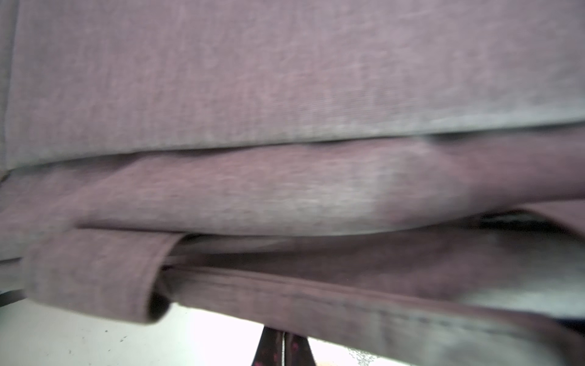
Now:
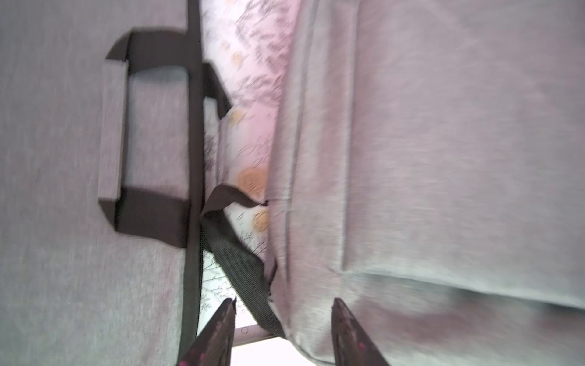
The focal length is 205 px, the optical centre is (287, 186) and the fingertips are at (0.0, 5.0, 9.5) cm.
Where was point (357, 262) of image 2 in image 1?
[8, 152]
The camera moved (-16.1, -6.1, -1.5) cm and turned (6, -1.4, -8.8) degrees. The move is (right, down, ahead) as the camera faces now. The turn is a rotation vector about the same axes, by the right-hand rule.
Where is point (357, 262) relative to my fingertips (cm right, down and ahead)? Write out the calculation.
Match in image 1: (8, 152)
Lens distortion: small
Corrected for the turn = (8, 152) rotated by (-6, 1.4, 8.8) degrees = (34, 135)
Shift in x = 34 - 357 = -323 px
Pixels from centre = 34 - 287 = -253 px
Depth = (focal length × move right - pixels from centre × move ahead) / shift = (205 × (-16.1) - (-253) × (-1.5)) / (-323) = (-3300.5 - 379.5) / (-323) = -3680 / (-323) = 11.4 cm
Right of the camera ≈ 3.9 cm
Down from the camera ≈ 4.0 cm
Offset = (right, down, depth) - fingertips = (3.9, 4.0, 11.4) - (0.0, 5.0, 9.5) = (3.9, -1.0, 1.9) cm
Would closing now pinch that exact spot? no
